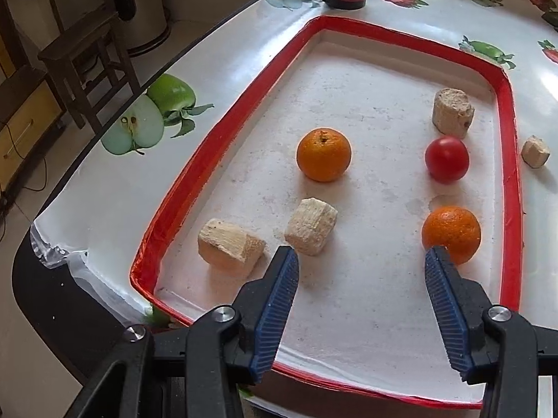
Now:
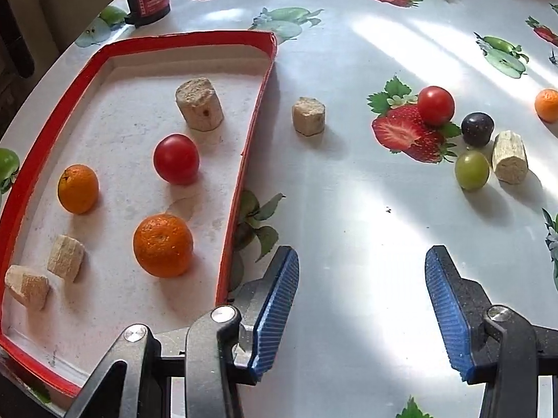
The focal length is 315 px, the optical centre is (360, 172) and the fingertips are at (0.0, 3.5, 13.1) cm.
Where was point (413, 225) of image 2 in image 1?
out of view
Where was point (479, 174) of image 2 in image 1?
out of view
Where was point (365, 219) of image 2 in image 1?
out of view
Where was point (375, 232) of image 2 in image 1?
out of view
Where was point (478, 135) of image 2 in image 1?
out of view
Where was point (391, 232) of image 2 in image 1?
out of view
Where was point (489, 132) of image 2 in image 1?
out of view
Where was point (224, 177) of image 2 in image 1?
[478, 185]
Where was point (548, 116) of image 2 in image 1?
out of view
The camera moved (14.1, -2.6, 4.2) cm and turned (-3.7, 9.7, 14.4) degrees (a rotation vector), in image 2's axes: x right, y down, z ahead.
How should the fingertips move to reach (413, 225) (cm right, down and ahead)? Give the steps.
In image 1: out of view, so can't triangulate
Depth: about 19.8 cm
Right of the camera = (x - centre x) * depth / focal length = (413 - 360) * 19.8 / 315 = 3.3 cm
Down from the camera = (y - centre y) * depth / focal length = (225 - 172) * 19.8 / 315 = 3.3 cm
Offset = (right, down, depth) - fingertips = (3.3, 3.3, 19.8) - (0.0, 3.5, 13.1) = (3.3, -0.2, 6.7) cm
Would the fingertips close on that exact spot? no
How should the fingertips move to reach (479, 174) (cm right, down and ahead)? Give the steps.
In image 1: out of view, so can't triangulate
Depth: about 20.5 cm
Right of the camera: about 8.1 cm
Down from the camera: about 0.2 cm
Offset = (right, down, depth) - fingertips = (8.1, 0.2, 20.5) - (0.0, 3.5, 13.1) = (8.1, -3.3, 7.4) cm
Would the fingertips close on that exact spot? no
